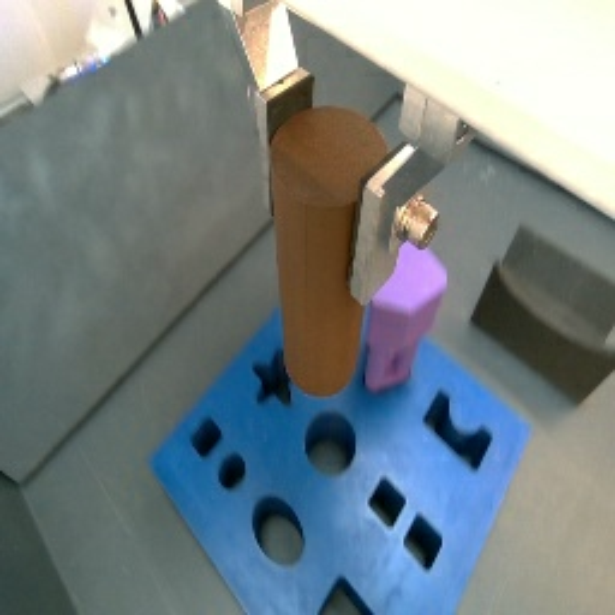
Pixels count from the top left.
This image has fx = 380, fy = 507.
> How much distance separates the camera from pixel (116, 392) (inches)?
15.6
> Tell me how far into the scene pixel (239, 464) sits, measured from the camera. Report lengths in inches.
12.7
> Depth of pixel (118, 140) from the viewer (inches)?
15.4
> How far back from the lens is pixel (315, 118) (inches)?
5.6
